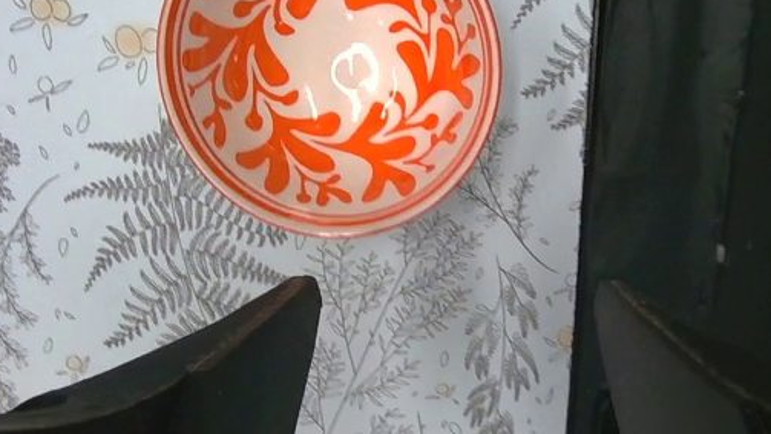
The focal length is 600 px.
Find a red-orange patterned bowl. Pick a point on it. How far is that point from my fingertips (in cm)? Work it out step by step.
Where the fingertips would meet: at (456, 291), depth ≈ 14.9 cm
Red-orange patterned bowl: at (328, 48), depth ≈ 24.1 cm
Forward = object depth - fingertip depth = 24.1 - 14.9 = 9.2 cm
Right of the fingertips ≈ -5.2 cm
Down from the fingertips ≈ -8.6 cm
Straight-line distance = √(forward² + right² + down²) = √(9.2² + (-5.2)² + (-8.6)²) = 13.6 cm
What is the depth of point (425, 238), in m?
0.277
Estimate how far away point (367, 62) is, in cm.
24.3
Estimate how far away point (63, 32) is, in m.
0.250
